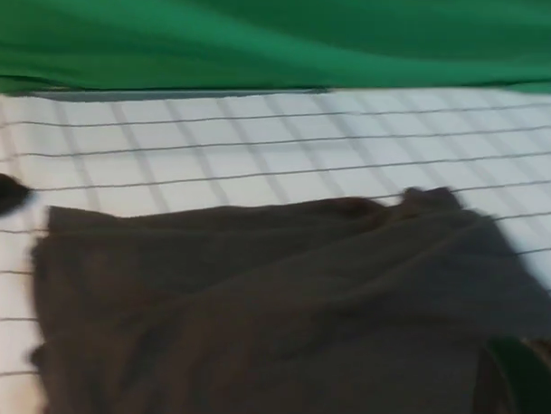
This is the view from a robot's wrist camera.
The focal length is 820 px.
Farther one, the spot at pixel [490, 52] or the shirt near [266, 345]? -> The spot at pixel [490, 52], it's more distant.
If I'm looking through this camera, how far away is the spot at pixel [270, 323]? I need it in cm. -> The camera is 44.7 cm from the spot at pixel [270, 323].
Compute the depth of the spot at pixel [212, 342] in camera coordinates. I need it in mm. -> About 435 mm from the camera.
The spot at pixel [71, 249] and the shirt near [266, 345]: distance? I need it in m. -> My estimate is 0.146 m.
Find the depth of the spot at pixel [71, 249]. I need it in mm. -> Its depth is about 503 mm.
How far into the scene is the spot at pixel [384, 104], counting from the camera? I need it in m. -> About 0.784 m.
